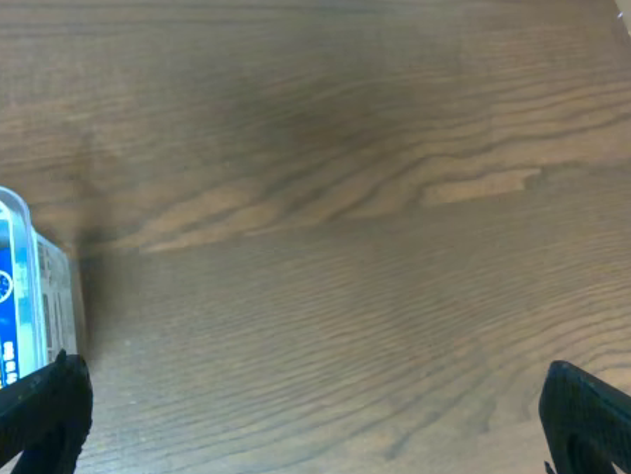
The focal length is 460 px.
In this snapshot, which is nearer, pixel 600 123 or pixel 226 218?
pixel 226 218

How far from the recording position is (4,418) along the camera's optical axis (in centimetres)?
7.0

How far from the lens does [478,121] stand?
41.2 centimetres

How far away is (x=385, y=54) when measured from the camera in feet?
1.359

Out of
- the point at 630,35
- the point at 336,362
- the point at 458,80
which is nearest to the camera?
the point at 336,362

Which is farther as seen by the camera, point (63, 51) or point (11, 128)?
point (63, 51)

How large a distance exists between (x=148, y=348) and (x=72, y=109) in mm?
196

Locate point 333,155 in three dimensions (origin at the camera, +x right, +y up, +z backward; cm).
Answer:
(1.5, 6.8, -38.1)

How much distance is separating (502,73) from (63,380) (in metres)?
0.450

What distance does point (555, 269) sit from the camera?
1.275 feet

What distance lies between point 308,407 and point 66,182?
0.806ft

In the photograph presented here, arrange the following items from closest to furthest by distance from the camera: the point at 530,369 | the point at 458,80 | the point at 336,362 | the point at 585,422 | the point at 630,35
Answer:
1. the point at 585,422
2. the point at 336,362
3. the point at 530,369
4. the point at 458,80
5. the point at 630,35

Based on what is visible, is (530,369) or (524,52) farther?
(524,52)

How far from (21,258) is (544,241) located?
38.7cm

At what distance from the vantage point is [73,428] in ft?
0.295

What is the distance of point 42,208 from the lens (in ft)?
1.095

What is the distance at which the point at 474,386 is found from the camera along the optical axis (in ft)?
1.160

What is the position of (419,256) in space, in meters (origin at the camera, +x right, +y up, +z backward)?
(0.085, -0.016, -0.372)

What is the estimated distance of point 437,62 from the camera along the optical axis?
42.1 cm

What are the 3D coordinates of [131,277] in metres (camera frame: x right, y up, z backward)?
(-0.134, -0.030, -0.332)

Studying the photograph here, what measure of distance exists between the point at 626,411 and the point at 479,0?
18.61 inches

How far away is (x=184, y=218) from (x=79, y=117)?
117 mm

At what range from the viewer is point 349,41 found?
411mm
